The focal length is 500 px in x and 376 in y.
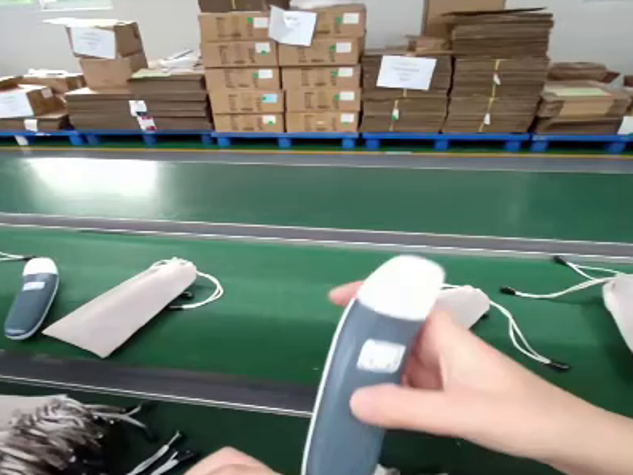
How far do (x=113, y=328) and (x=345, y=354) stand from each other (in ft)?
1.095

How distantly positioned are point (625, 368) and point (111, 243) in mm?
619

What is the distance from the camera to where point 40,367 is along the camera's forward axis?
45.5 centimetres

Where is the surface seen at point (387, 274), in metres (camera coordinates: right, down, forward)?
(0.033, 0.024, 0.234)

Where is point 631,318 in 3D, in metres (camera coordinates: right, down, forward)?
(0.298, 0.104, 0.489)

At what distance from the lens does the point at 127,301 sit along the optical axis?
0.505m

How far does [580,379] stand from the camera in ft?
1.448

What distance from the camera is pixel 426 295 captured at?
23.7 centimetres

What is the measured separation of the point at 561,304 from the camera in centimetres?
55.1

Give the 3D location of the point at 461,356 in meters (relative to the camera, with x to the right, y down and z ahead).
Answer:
(0.066, 0.073, 0.230)

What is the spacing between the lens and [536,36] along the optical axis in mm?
3021

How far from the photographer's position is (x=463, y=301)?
49.6cm

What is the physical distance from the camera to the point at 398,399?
213mm

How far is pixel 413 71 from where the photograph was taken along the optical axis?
3.336m
